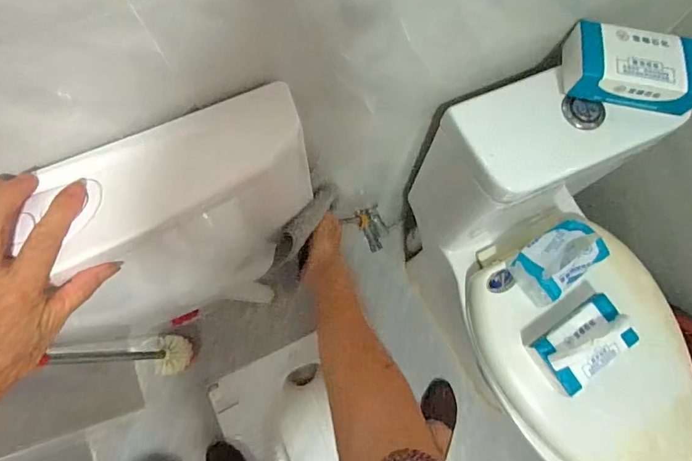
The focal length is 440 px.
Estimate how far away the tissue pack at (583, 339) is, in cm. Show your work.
Edges: (550, 374), (625, 315)
Physical size ≈ 15.9 cm
Size in pixels = √((625 − 550)² + (374 − 315)²) = 95 px
Distance = focal length × physical size ÷ size in pixels = 440 × 15.9 ÷ 95 = 73.6 cm
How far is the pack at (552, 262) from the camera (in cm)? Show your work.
Edges: (522, 290), (593, 229)
Physical size ≈ 16.5 cm
Size in pixels = √((593 − 522)² + (290 − 229)²) = 94 px
Distance = focal length × physical size ÷ size in pixels = 440 × 16.5 ÷ 94 = 77.2 cm
